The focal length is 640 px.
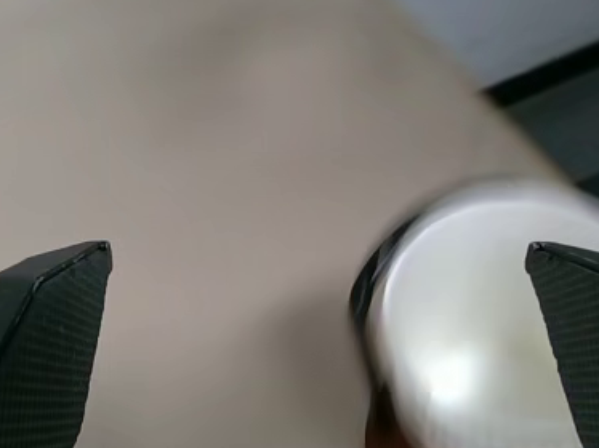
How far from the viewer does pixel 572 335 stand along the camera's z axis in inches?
3.76

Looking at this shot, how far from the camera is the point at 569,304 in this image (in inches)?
3.80

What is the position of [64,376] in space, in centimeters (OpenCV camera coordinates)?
(-3.0, 2.0, 8.0)

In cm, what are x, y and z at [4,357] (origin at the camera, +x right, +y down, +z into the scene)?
(-3.1, 1.4, 6.3)

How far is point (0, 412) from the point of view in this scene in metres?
0.062

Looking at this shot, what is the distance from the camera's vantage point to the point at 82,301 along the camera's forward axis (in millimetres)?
88

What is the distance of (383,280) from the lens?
0.624ft

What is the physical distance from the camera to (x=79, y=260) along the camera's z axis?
88mm

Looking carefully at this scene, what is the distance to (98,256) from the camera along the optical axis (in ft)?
0.315

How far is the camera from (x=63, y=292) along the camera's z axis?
0.264ft

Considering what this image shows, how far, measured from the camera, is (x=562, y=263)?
9.8cm
